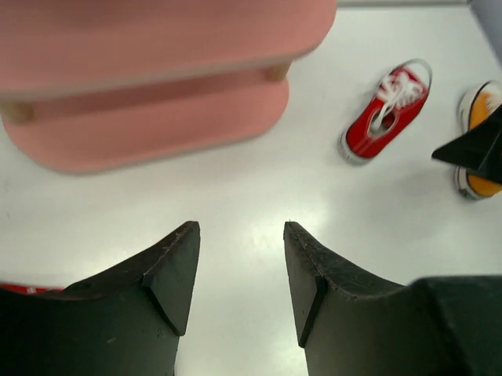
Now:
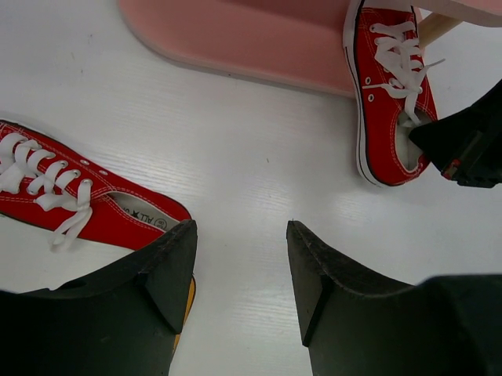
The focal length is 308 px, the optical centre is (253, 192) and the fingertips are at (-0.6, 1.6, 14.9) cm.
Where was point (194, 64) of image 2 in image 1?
[102, 170]
